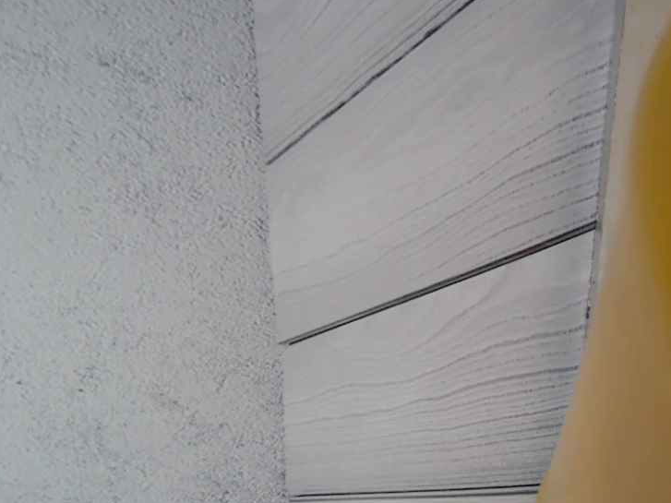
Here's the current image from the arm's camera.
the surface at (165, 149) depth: 474 millimetres
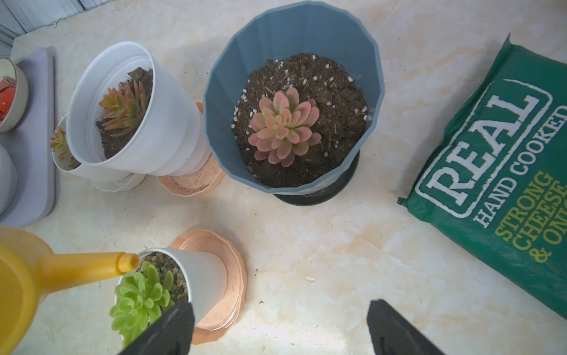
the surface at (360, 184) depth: 238 millimetres
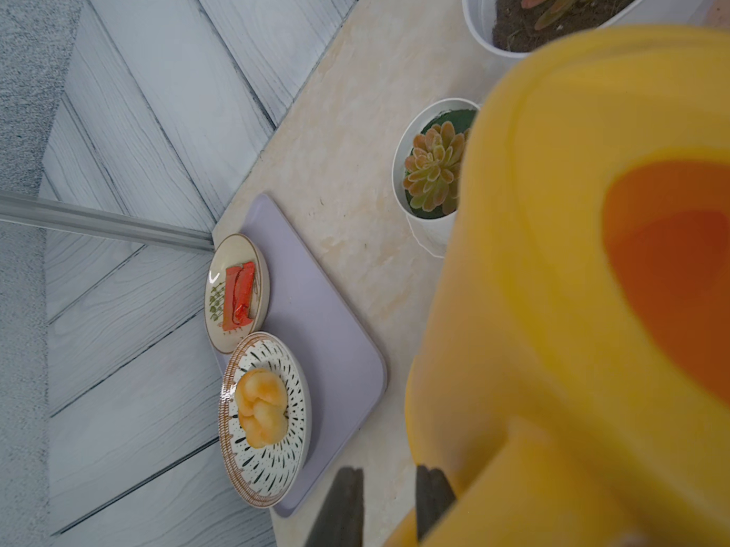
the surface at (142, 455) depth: 502 millimetres
